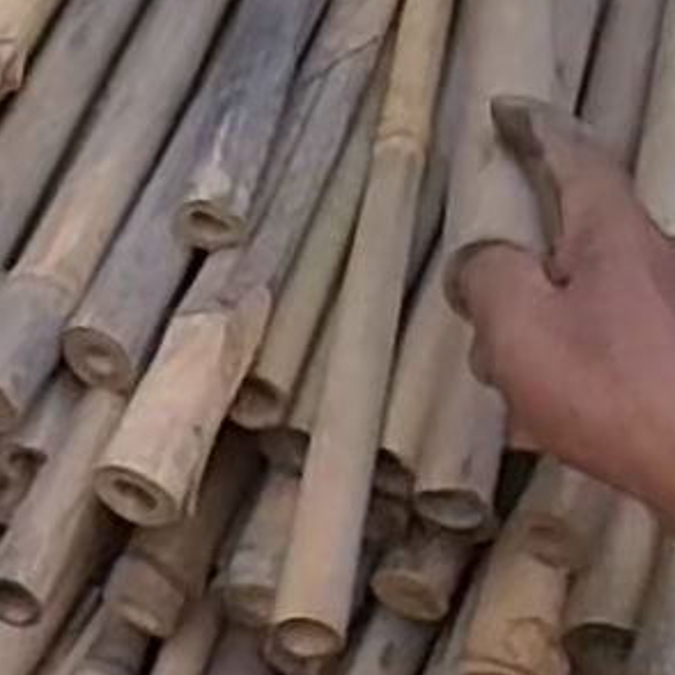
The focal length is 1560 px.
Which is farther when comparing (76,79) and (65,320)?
(76,79)

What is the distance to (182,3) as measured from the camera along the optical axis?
732mm

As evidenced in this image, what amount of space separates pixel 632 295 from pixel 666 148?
219 millimetres

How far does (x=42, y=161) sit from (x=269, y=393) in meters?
0.146

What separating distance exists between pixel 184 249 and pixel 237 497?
0.410 feet

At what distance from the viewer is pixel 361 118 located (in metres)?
0.737

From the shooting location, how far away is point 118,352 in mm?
610

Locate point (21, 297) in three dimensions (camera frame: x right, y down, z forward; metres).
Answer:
(-0.126, -0.016, 0.622)

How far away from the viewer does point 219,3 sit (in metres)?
0.730

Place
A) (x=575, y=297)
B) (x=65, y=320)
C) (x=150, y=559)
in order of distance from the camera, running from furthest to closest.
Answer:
(x=150, y=559), (x=65, y=320), (x=575, y=297)

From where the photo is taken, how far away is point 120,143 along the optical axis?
0.676 metres

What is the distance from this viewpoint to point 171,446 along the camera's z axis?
0.570 m

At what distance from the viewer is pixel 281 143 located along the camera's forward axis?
682 millimetres

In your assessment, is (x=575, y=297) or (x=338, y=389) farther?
(x=338, y=389)

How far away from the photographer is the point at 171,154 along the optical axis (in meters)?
0.669

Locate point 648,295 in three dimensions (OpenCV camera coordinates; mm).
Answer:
(89, -13, 453)

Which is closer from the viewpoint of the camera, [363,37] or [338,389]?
[338,389]

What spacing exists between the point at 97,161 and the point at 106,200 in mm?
21

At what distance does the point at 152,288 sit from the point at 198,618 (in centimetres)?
18.9

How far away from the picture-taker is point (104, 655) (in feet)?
2.382

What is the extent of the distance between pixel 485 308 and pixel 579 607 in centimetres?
18.0

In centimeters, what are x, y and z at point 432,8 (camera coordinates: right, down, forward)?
(4.8, -16.4, 76.9)

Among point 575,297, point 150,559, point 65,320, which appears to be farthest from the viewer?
point 150,559
